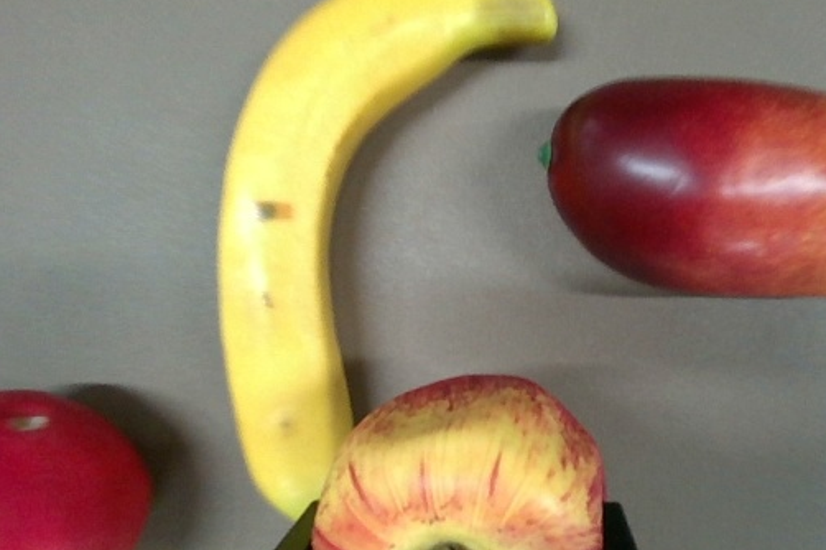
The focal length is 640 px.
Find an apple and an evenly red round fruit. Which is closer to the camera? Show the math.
Apple: at (459, 478), depth ≈ 12.4 cm
Evenly red round fruit: at (40, 521), depth ≈ 17.5 cm
Comparison: 12.4 < 17.5
Answer: apple
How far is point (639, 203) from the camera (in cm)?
17.8
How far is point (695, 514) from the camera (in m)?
0.233
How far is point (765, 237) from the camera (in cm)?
17.6
